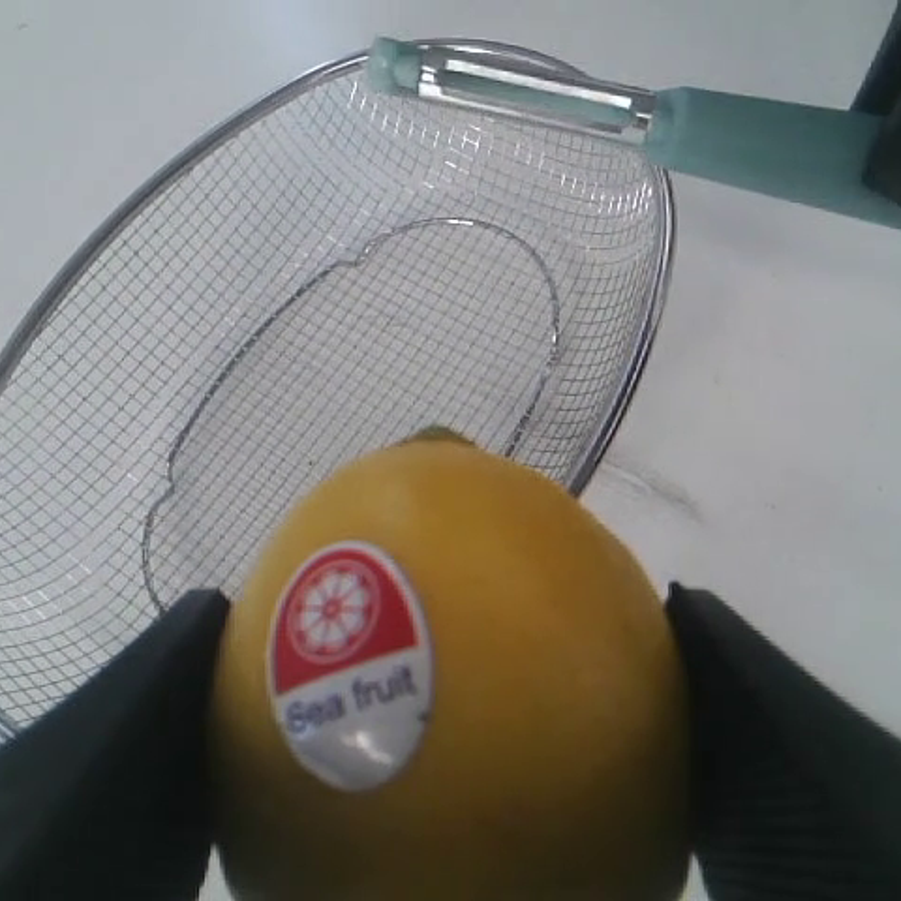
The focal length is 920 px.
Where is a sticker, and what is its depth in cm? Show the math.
Position in the image: (350, 642)
Opposite edges: (267, 667), (430, 667)
Span in pixels = 430 - 267 = 163 px
True span ≈ 1.7 cm
Distance = focal length · true span / span in pixels = 920 · 1.7 / 163 = 9.6 cm
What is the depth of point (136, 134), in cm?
47.9
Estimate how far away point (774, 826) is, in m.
0.082
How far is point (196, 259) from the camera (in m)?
0.392
